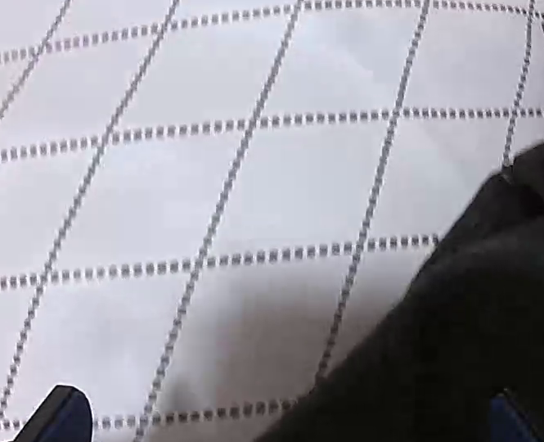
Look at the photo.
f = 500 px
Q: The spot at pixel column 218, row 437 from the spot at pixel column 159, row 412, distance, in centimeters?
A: It comes to 2.2cm.
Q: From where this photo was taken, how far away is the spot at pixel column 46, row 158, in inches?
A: 7.2in from the camera.
